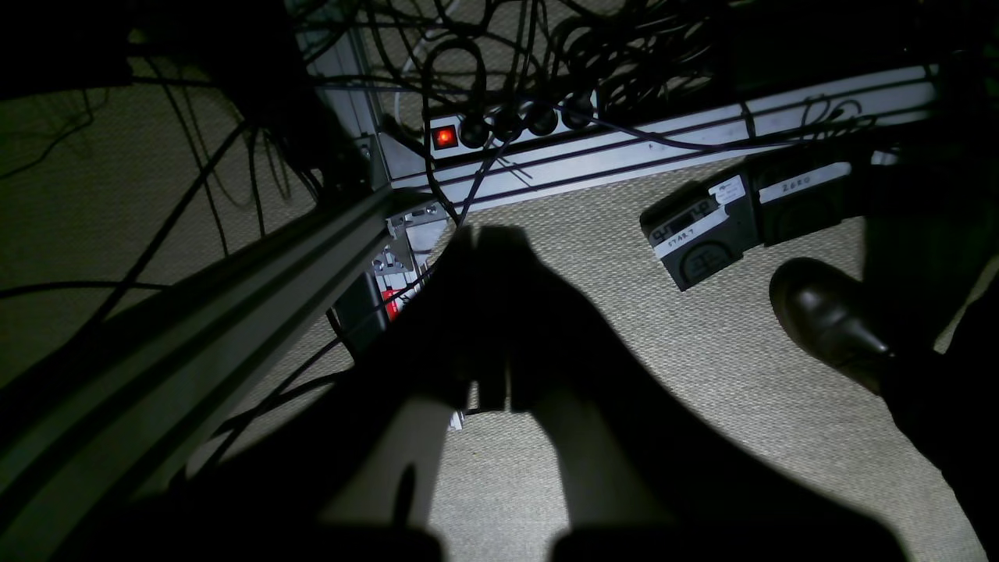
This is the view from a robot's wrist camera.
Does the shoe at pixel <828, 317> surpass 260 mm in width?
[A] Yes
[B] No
B
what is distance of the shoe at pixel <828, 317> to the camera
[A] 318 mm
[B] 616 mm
B
